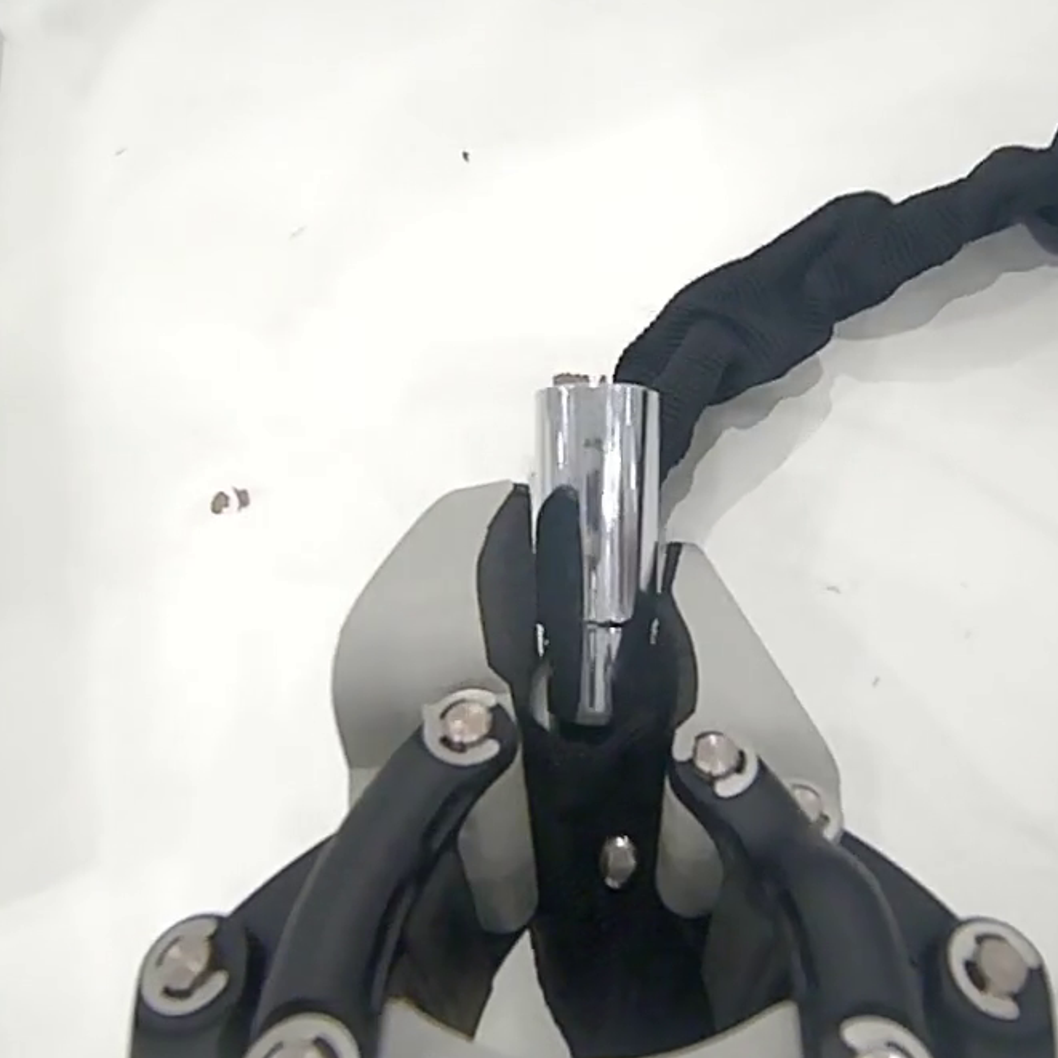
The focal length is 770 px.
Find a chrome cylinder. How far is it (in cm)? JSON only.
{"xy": [593, 432], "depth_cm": 11.9}
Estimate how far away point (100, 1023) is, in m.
0.127
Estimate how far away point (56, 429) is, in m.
0.181
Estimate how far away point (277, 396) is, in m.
0.171
